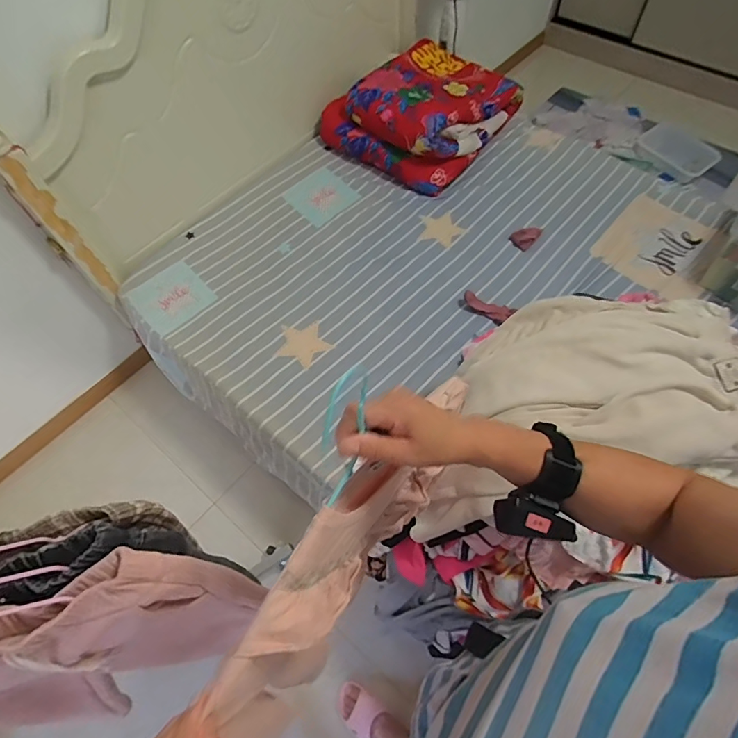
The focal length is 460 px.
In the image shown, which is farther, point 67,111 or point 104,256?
point 104,256

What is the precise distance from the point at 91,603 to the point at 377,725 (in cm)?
101.4

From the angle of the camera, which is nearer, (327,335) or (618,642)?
(618,642)

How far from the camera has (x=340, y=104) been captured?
1593 mm

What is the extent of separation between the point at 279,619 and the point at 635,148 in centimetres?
249.4

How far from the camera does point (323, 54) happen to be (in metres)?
1.517

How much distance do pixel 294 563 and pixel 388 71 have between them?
1.733m

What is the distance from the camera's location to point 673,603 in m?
0.290

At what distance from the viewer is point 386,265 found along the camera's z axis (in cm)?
148.0

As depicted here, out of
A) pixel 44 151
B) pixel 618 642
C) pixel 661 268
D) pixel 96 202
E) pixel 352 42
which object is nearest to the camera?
pixel 618 642

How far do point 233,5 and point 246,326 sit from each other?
85.1 centimetres

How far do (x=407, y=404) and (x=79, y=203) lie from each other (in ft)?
4.075

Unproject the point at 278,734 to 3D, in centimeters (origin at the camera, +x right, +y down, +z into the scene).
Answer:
(-22.7, 91.3, 115.5)

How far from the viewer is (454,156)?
1498 millimetres

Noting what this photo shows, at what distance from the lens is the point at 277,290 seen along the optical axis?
4.737 feet

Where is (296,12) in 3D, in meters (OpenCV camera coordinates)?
(-0.215, -1.056, 1.370)

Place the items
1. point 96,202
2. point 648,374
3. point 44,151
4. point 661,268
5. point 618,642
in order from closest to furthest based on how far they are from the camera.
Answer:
point 618,642 → point 648,374 → point 44,151 → point 96,202 → point 661,268

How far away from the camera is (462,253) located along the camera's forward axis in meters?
1.481

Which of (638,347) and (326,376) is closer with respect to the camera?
(638,347)

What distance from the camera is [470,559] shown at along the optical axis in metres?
0.838

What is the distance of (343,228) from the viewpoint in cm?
152.6

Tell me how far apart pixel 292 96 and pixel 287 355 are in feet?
2.966

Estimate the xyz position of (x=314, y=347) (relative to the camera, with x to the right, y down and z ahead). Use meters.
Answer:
(-0.152, -0.059, 1.285)
